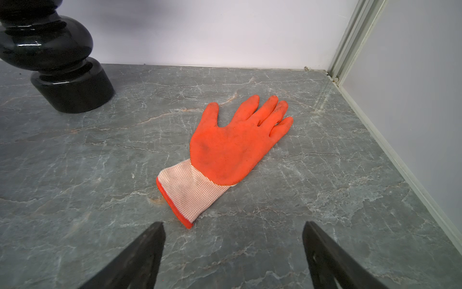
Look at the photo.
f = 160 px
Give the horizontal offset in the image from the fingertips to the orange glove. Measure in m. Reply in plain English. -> 0.006m to the left, roughly.
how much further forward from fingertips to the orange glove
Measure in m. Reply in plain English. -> It's 0.120m.
